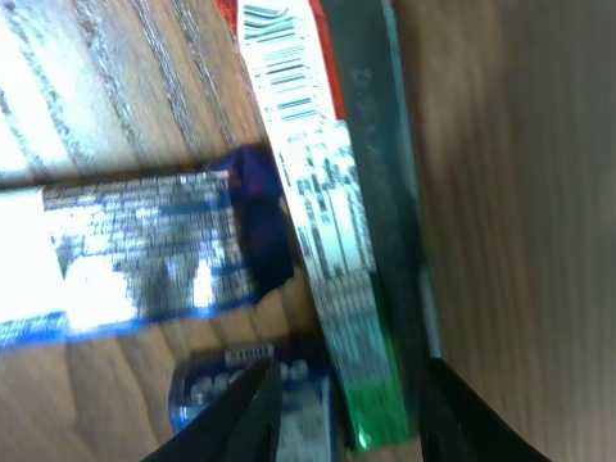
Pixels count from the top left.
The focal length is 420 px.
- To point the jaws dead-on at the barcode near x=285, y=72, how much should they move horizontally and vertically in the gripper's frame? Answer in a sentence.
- Move the gripper 1.1 centimetres to the left and 6.4 centimetres up.
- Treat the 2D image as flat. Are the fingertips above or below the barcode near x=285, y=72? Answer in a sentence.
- The fingertips appear below the barcode near x=285, y=72 in the 2D image.
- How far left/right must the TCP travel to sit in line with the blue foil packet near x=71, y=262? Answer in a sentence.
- The left-right offset of the blue foil packet near x=71, y=262 with respect to the end effector is 5.5 centimetres to the left.
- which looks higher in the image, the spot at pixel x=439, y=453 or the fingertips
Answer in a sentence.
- In the image, the fingertips appear higher than the spot at pixel x=439, y=453.
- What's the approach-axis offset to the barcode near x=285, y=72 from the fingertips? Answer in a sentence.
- Along the tool axis, the barcode near x=285, y=72 sits beyond the tool tip by 1.7 centimetres.
